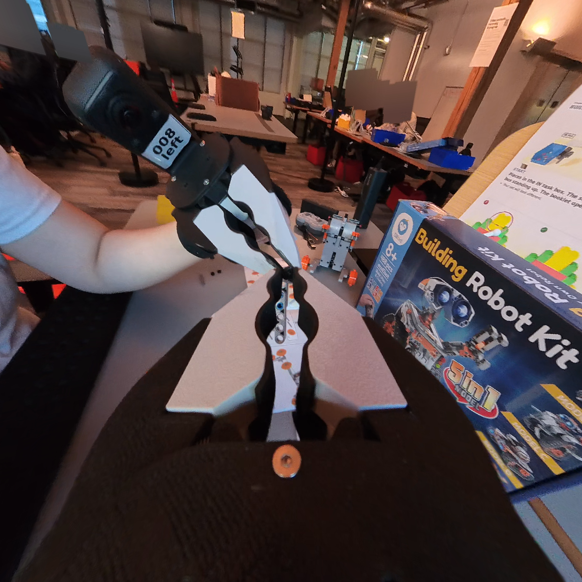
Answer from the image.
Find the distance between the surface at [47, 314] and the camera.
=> 365 millimeters.
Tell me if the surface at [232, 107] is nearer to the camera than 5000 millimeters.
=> Yes.
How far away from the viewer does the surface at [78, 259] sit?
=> 371 millimeters.
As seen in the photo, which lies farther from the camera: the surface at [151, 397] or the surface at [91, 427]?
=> The surface at [91, 427].
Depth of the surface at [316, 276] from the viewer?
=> 570 millimeters.
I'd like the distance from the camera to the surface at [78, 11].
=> 4573 millimeters.
